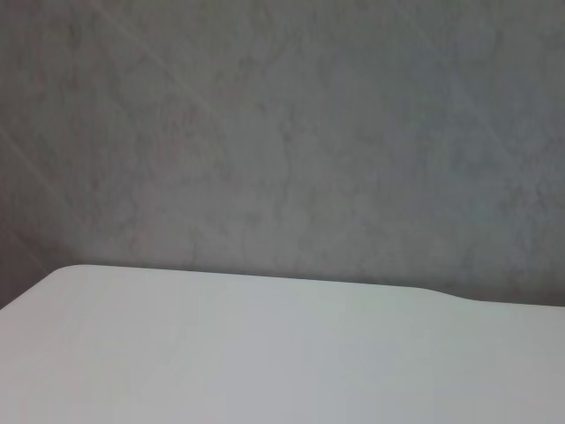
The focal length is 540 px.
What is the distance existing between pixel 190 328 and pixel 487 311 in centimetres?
27.4

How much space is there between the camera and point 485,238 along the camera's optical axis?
54.1 centimetres

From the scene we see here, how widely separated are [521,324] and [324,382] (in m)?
0.214

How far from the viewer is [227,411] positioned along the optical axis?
33.6cm

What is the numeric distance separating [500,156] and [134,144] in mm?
351

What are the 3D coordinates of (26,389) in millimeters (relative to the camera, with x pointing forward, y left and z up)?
(348, 160, -113)

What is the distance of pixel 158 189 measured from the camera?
0.540 meters

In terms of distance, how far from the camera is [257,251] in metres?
0.556

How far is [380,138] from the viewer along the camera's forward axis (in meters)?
0.515

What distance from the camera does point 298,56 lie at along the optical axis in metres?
0.496

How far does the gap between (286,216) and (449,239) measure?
16.6 cm

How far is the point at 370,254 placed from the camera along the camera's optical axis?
0.552 meters

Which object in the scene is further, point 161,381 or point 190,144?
point 190,144

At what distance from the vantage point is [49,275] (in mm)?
534

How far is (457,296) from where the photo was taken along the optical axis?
563 mm

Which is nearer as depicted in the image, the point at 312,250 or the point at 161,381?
the point at 161,381

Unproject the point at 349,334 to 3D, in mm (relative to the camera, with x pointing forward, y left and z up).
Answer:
(446, -60, -99)

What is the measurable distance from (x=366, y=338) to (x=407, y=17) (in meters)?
0.283

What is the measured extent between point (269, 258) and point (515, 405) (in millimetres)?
271

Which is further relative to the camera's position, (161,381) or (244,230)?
(244,230)

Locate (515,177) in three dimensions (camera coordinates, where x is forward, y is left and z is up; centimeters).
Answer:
(52.1, -22.9, 3.5)
